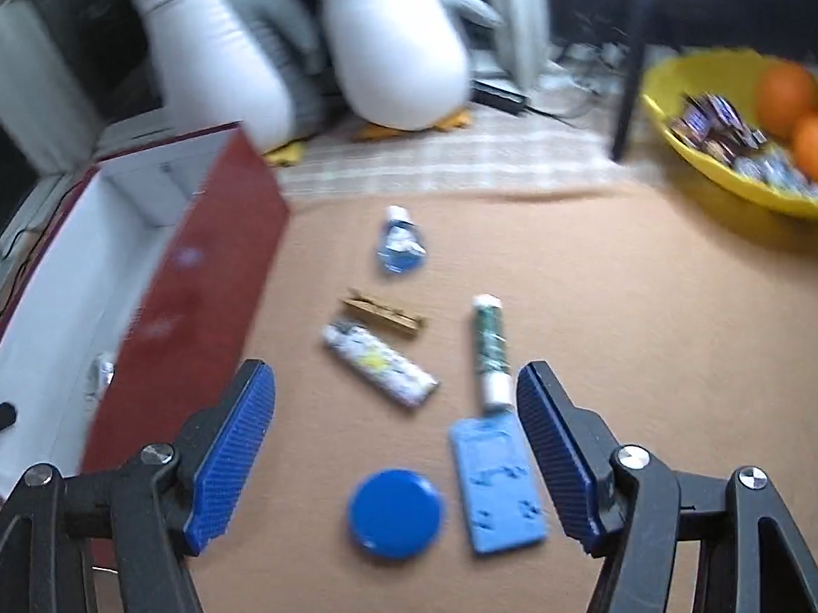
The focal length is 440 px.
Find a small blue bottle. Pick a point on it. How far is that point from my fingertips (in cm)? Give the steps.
Where the fingertips would meet: at (397, 374), depth: about 12.9 cm
Small blue bottle: at (401, 243), depth: about 30.9 cm
Forward = object depth - fingertip depth = 30.9 - 12.9 = 18.0 cm
Right of the fingertips: about 0.4 cm
Down from the fingertips: about -4.3 cm
Distance = sqrt(forward^2 + right^2 + down^2) = sqrt(18.0^2 + 0.4^2 + (-4.3)^2) = 18.5 cm
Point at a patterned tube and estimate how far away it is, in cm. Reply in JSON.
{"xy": [380, 363], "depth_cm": 26.3}
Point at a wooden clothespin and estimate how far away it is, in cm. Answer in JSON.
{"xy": [382, 315], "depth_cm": 28.3}
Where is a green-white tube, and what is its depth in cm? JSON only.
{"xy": [490, 351], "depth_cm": 24.6}
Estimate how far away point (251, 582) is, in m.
0.20
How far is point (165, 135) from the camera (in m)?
0.56
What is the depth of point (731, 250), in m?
0.25
